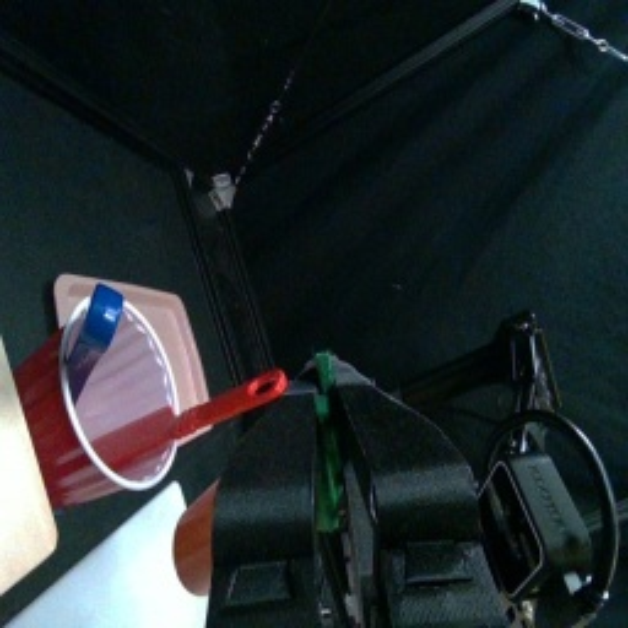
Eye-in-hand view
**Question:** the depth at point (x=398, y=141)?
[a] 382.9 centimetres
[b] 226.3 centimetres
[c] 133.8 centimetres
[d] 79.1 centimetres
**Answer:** d

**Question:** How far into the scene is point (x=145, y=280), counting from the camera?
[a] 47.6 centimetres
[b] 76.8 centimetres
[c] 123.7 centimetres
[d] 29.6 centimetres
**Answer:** a

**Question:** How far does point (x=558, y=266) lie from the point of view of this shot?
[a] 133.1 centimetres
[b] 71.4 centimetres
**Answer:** b

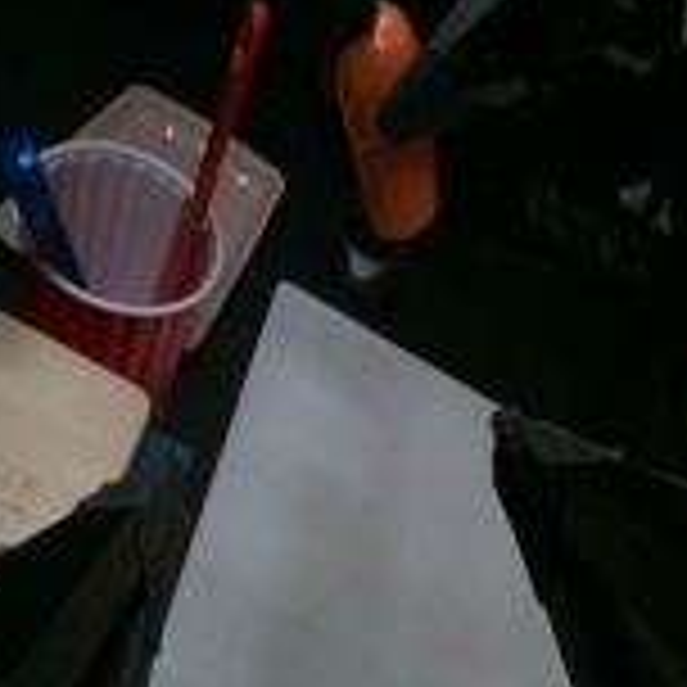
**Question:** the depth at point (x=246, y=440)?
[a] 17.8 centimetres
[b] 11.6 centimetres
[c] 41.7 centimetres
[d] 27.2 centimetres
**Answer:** c

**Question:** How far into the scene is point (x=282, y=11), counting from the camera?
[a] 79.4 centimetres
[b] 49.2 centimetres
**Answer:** a

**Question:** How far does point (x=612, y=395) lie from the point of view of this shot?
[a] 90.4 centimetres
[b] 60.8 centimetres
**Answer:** b

